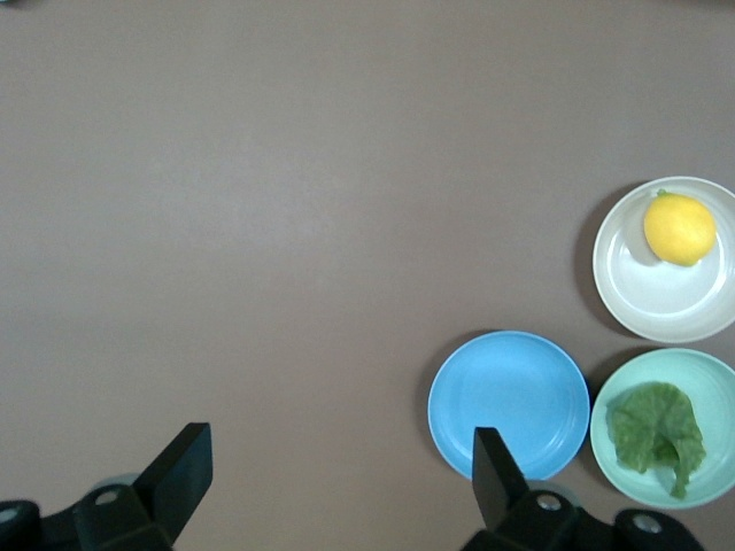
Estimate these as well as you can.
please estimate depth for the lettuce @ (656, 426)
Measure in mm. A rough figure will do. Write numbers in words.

Five hundred fifty-four millimetres.

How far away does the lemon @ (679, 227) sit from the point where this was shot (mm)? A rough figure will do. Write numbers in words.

Four hundred ninety-five millimetres.

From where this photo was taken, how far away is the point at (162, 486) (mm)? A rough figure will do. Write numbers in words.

One hundred seventeen millimetres.

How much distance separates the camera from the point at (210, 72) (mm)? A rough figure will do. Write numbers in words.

Five hundred sixty-four millimetres.

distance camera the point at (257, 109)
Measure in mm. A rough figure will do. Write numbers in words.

Five hundred sixty-three millimetres.

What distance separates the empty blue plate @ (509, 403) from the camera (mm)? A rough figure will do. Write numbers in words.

Five hundred sixty-five millimetres.

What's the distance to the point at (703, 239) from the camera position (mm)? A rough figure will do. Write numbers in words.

Four hundred ninety-two millimetres.

